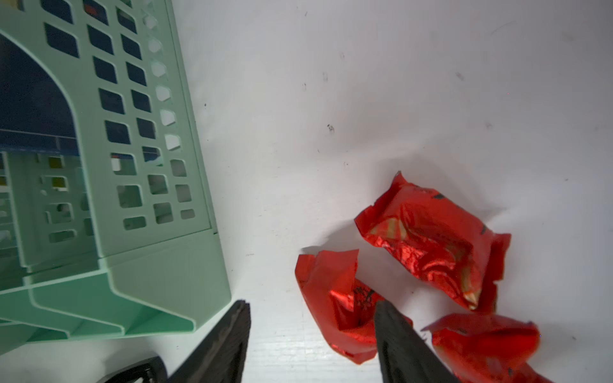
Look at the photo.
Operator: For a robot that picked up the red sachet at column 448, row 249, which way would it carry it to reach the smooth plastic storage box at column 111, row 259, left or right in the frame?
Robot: left
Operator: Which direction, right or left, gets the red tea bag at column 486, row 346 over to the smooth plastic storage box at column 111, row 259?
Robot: left
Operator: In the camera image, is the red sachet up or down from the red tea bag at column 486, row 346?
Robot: up
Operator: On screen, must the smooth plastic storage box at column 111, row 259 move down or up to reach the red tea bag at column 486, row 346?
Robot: down
